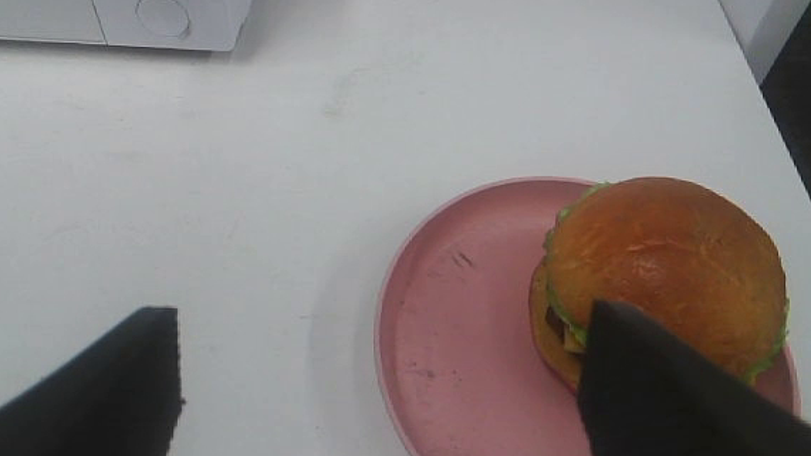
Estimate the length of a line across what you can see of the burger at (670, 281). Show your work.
True size ≈ 11.9 cm
Edge pixels: (529, 286), (785, 278)
Size in the image = √((785 - 529)² + (286 - 278)²) = 256 px
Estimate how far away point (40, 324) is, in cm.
38.7
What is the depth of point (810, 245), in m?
0.438
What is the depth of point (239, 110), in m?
0.500
